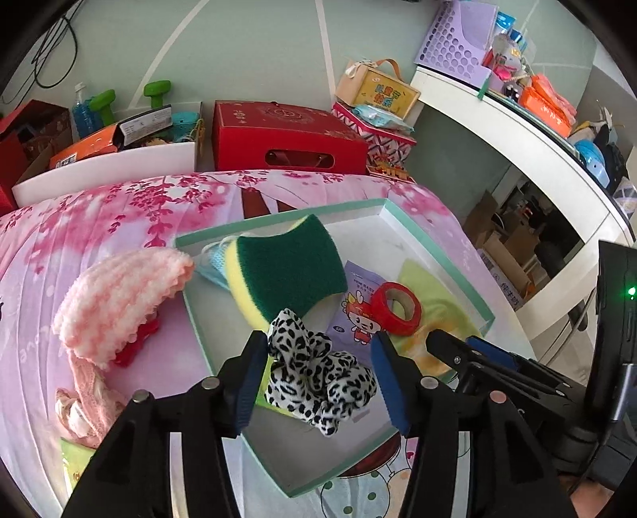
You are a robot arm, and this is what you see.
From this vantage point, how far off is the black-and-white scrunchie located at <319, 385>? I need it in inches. 4.4 in.
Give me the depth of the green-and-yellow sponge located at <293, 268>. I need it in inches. 6.9 in.
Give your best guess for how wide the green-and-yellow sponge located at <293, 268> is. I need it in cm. 6.1 cm.
